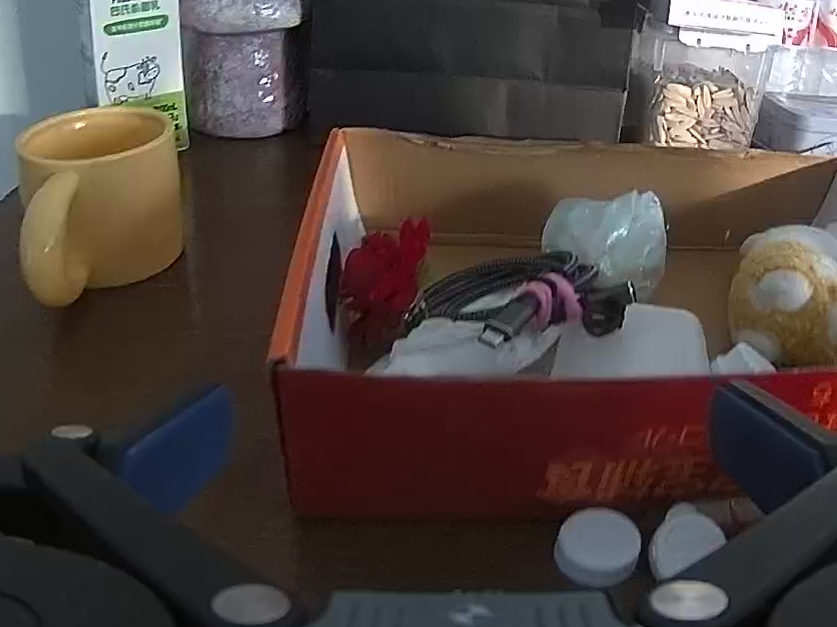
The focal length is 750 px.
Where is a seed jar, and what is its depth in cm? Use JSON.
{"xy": [703, 96], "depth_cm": 59.5}
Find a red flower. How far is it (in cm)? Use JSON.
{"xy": [384, 273], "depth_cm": 32.7}
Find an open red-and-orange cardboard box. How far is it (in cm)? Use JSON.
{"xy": [438, 446], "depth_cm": 23.3}
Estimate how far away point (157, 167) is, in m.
0.381
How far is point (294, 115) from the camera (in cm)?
63.1
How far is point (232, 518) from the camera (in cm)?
24.6
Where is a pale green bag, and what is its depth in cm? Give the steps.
Location: (608, 231)
Endpoints: (541, 236), (666, 245)
Span in pixels = √((666 - 541)² + (245 - 236)²) = 125 px
True span ≈ 6.6 cm
Distance = focal length · true span / span in pixels = 750 · 6.6 / 125 = 39.6 cm
